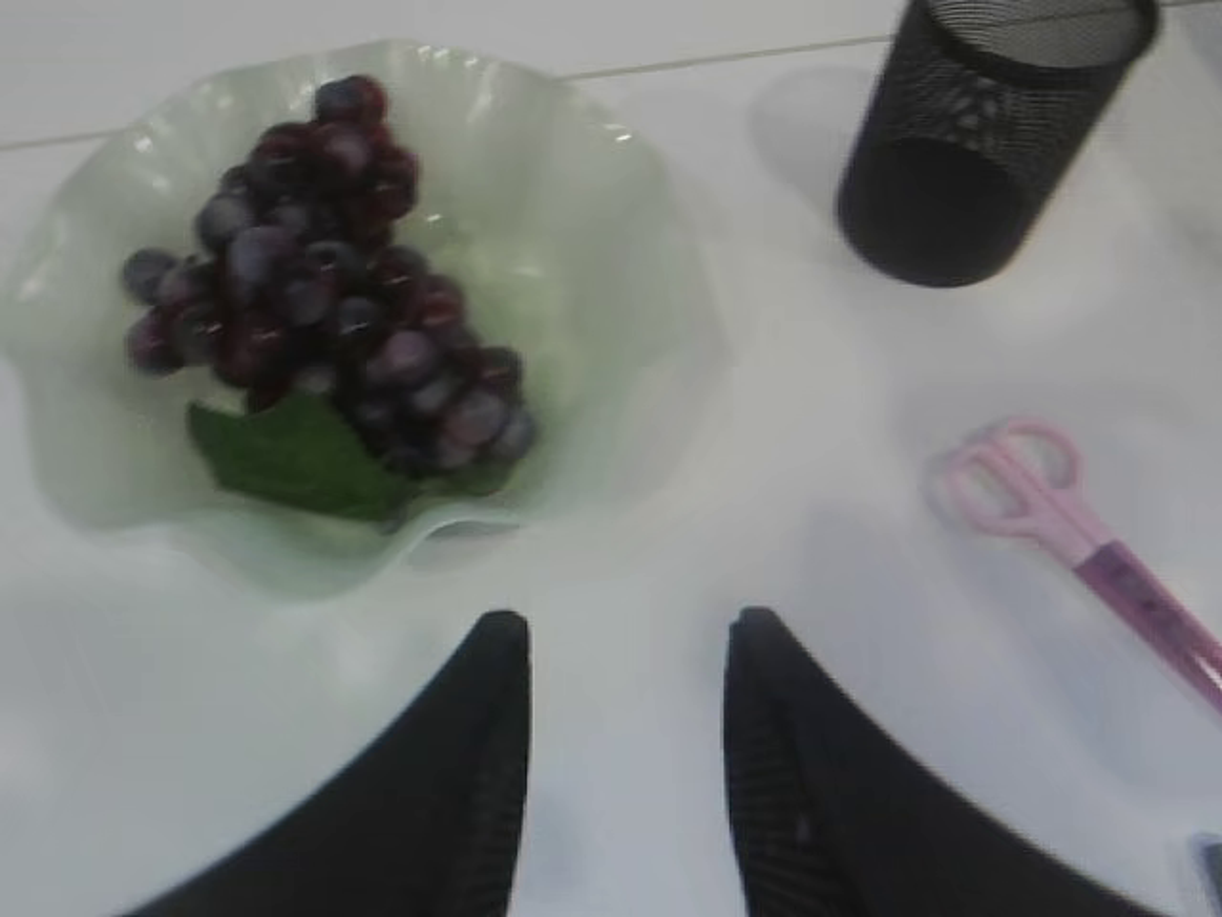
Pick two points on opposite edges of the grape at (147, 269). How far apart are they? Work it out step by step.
Real size ≈ 1.7 cm
Endpoints: (134, 295), (158, 249)
Size in the image = √((158 − 134)² + (295 − 249)²) = 52 px
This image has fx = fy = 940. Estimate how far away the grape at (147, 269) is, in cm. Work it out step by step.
Depth = focal length × real size ÷ size in the image = 940 × 1.7 ÷ 52 = 30.7 cm
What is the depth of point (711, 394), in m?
0.347
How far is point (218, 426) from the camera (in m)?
0.281
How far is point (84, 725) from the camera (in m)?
0.275
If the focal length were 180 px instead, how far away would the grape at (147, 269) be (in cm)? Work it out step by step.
Depth = focal length × real size ÷ size in the image = 180 × 1.7 ÷ 52 = 5.9 cm
